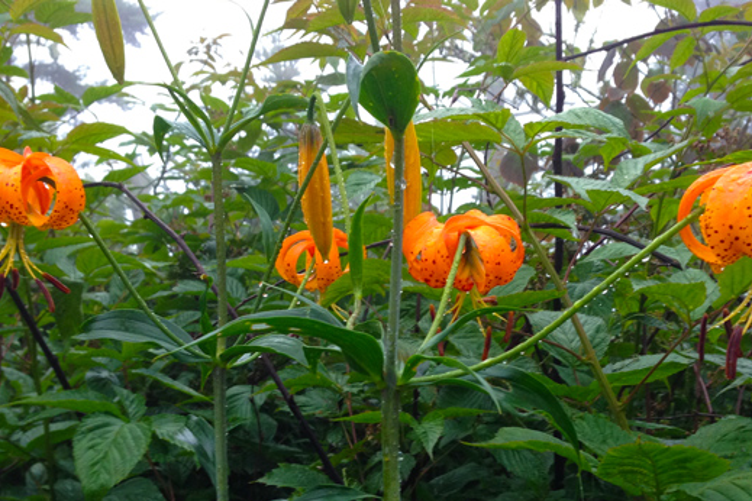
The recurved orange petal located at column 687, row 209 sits 36.2 cm from the camera.
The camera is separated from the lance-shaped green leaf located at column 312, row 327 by 29.6 cm.
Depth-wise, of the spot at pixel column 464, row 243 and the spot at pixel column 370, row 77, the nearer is the spot at pixel column 370, row 77.
